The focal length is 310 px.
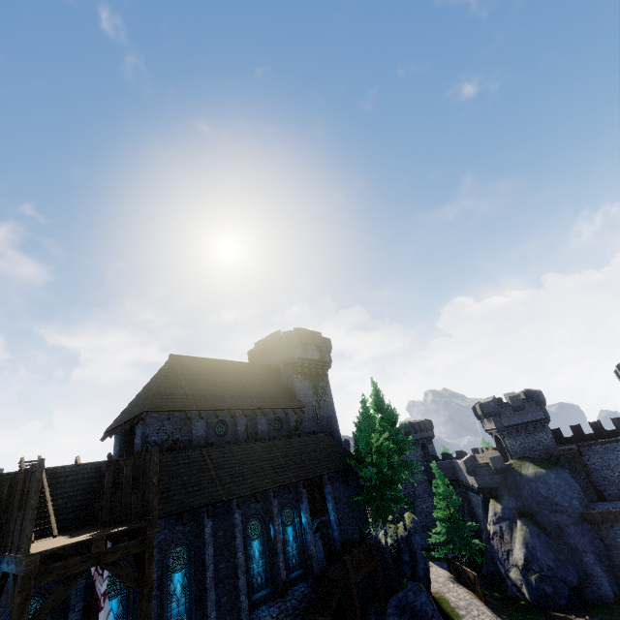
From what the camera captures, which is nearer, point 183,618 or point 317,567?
point 183,618

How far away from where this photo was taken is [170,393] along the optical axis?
22734 mm

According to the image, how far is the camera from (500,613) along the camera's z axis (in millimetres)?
26344

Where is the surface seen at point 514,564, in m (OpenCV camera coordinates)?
(19.77, 24.53, 29.91)

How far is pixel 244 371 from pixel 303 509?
1335 centimetres

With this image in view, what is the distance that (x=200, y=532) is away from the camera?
17.3 metres

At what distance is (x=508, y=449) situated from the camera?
36812 millimetres

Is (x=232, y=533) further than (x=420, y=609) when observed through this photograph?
No

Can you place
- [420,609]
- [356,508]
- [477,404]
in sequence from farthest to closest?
[477,404] → [356,508] → [420,609]

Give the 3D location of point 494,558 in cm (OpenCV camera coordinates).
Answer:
(1898, 2556, 3189)

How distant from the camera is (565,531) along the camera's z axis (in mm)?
28953

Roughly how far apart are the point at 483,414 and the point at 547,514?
38.2 ft

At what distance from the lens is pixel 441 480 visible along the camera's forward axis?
1442 inches

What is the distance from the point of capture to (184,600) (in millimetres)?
15578

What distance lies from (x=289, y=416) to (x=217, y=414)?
8.14 m

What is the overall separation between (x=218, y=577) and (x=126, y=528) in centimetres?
1116

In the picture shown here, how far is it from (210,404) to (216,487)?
6573 mm

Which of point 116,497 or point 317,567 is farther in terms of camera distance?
point 317,567

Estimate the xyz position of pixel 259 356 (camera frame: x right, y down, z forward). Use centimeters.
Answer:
(-597, 540, 3638)

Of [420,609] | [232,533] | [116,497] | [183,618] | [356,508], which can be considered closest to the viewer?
[116,497]

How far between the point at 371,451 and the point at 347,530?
20.9 ft

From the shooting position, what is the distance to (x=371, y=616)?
20.7 meters

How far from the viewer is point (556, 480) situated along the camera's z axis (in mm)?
31438
